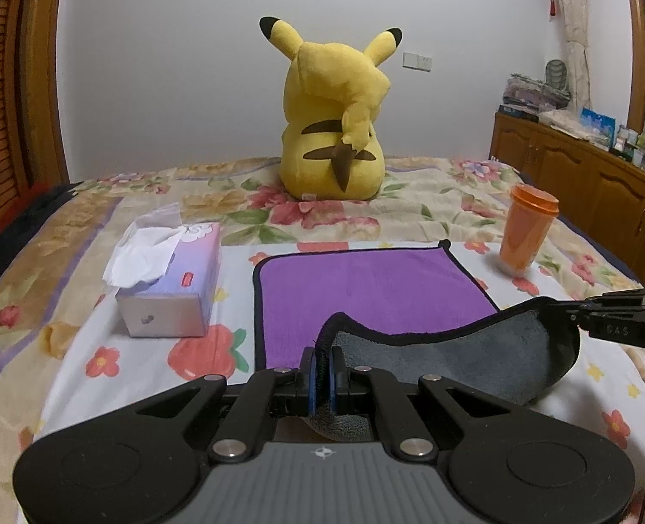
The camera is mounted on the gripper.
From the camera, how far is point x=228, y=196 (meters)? 0.705 m
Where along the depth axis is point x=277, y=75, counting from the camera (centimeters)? 138.2 cm
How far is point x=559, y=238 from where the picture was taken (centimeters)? 63.4 cm
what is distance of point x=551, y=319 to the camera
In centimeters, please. 22.7 cm
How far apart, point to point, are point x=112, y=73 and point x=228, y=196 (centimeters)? 129.2 cm
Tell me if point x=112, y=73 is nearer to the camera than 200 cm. yes
